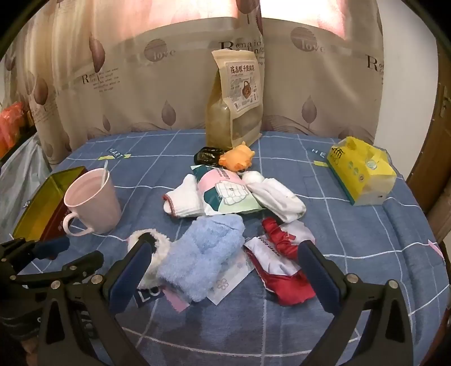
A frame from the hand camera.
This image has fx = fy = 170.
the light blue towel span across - 2.1 inches
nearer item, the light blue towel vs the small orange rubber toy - the light blue towel
